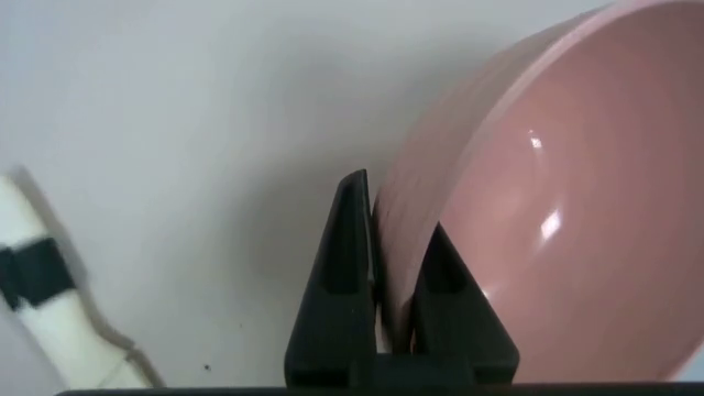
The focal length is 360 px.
Depth to the spot at (607, 193), please. (in millimeters)
I'd estimate 145 millimetres.
Let me know the depth of the spot at (80, 139). (in millimeters)
166 millimetres or so.
The spot at (581, 182) vs the spot at (498, 107): how much deeper into the scene is the first (millimeters)?
Just about 80 millimetres.
Tell me: the spot at (420, 235) or the spot at (146, 166), which is nearer the camera?
The spot at (420, 235) sits closer.
Depth estimate for the spot at (143, 274), please. (in millimeters)
About 163 millimetres.
Calculate the distance from the spot at (498, 107) to the spot at (420, 235). (in millimeters)
Looks like 29 millimetres.
